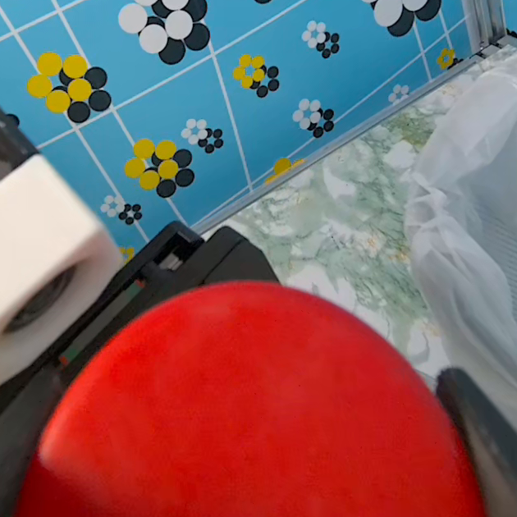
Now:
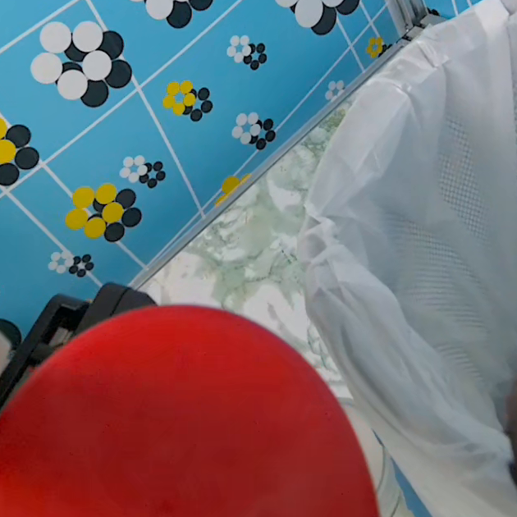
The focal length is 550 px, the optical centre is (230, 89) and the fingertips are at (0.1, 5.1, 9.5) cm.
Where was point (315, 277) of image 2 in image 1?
[425, 241]
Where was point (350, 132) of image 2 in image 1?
[459, 118]
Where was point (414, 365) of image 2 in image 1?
out of view
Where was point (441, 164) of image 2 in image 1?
out of view
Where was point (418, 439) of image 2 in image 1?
out of view
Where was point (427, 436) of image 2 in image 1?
out of view
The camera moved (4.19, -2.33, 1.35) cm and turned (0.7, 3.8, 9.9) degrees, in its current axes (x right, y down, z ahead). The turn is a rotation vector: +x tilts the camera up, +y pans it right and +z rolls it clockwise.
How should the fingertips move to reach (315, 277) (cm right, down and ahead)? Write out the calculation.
Match in image 1: (425, 241)
Lens distortion: small
With the camera's turn undone = (425, 241) rotated by (-0.7, -3.8, -9.9) degrees = (409, 213)
Disparity in x = 409 - 315 = 94 px
Pixels from centre = 409 - 230 = 179 px
Depth = (focal length * move right - pixels from centre * move ahead) / disparity = (550 * 4.19 - 179 * 1.35) / 94 = (2304.5 - 241.65) / 94 = 2062.85 / 94 = 21.9 cm
Right of the camera ~ 3.4 cm
Down from the camera ~ 7.0 cm
From the fingertips = (right, down, depth) - fingertips = (3.4, 7.0, 21.9) - (0.1, 5.1, 9.5) = (3.3, 1.9, 12.4) cm
Is that point where the fingertips would close? no
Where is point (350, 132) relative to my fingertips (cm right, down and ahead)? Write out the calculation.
Match in image 1: (459, 118)
Lens distortion: small
With the camera's turn undone = (459, 118) rotated by (-0.7, -3.8, -9.9) degrees = (420, 88)
Disparity in x = 420 - 350 = 70 px
Pixels from centre = 420 - 230 = 190 px
Depth = (focal length * move right - pixels from centre * move ahead) / disparity = (550 * 4.19 - 190 * 1.35) / 70 = (2304.5 - 256.5) / 70 = 2048 / 70 = 29.3 cm
Right of the camera = (x - centre x) * depth / focal length = (350 - 230) * 29.3 / 550 = 6.4 cm
Down from the camera = (y - centre y) * depth / focal length = (132 - 89) * 29.3 / 550 = 2.3 cm
From the fingertips = (right, down, depth) - fingertips = (6.4, 2.3, 29.3) - (0.1, 5.1, 9.5) = (6.3, -2.8, 19.8) cm
Is that point where the fingertips would close? no
